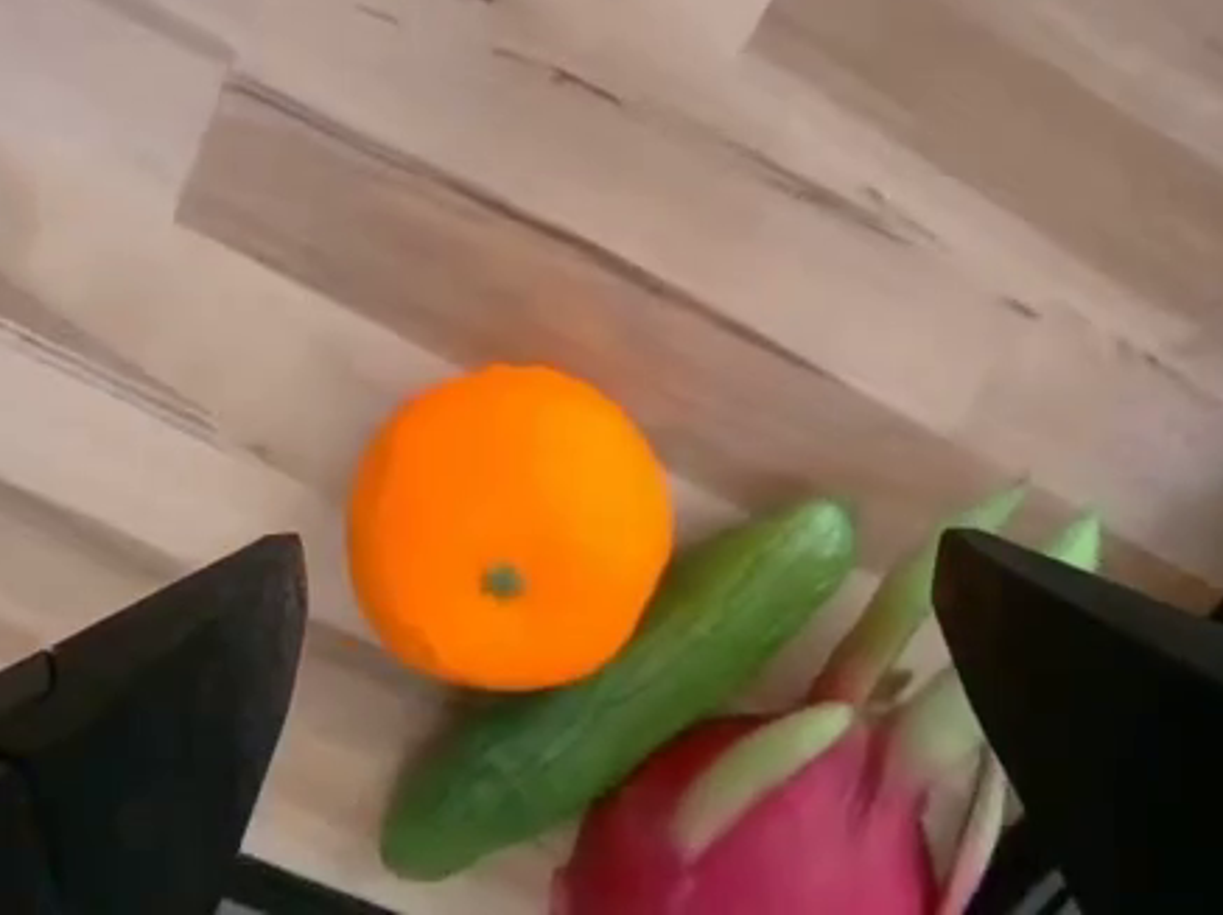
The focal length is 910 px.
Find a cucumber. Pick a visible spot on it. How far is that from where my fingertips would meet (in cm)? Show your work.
Where the fingertips would meet: pixel (637, 565), depth ≈ 10.9 cm
Cucumber: pixel (547, 745), depth ≈ 23.7 cm
Forward = object depth - fingertip depth = 23.7 - 10.9 = 12.8 cm
Right of the fingertips ≈ -1.1 cm
Down from the fingertips ≈ 6.9 cm
Straight-line distance = sqrt(forward^2 + right^2 + down^2) = sqrt(12.8^2 + (-1.1)^2 + 6.9^2) = 14.6 cm
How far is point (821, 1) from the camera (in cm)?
20.4
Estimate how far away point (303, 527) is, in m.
0.255
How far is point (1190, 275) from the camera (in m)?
0.224
